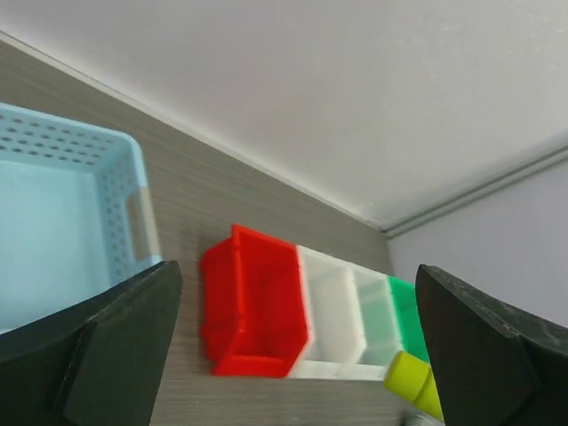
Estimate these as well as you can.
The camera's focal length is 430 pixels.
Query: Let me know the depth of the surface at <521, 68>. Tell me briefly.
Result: Roughly 65.9 cm from the viewpoint.
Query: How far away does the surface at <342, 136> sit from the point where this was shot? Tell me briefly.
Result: About 76.3 cm.
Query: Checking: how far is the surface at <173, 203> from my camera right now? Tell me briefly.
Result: It's about 60.8 cm away.
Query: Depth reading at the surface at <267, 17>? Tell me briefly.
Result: Around 55.5 cm.
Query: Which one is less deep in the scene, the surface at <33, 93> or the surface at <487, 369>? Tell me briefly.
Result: The closer one is the surface at <487, 369>.
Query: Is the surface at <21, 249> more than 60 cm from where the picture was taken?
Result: Nope.
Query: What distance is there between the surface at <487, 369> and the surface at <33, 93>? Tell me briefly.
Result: Straight line: 57.7 cm.
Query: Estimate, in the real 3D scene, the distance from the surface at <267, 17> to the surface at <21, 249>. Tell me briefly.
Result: approx 39.1 cm
